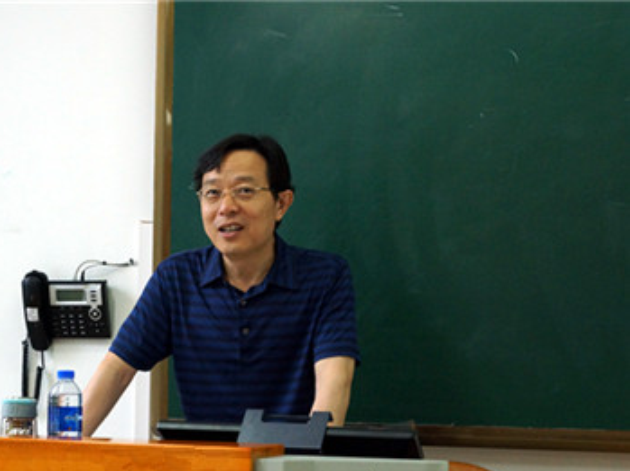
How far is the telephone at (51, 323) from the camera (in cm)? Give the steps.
Edges: (36, 270), (36, 399)
Physical size across the line of sight ~ 30.0 cm
Size in pixels = 399 - 270 = 129 px
Focal length ~ 1630 px
Depth = focal length * physical size / size in pixels = 1630 * 30.0 / 129 = 379.1 cm
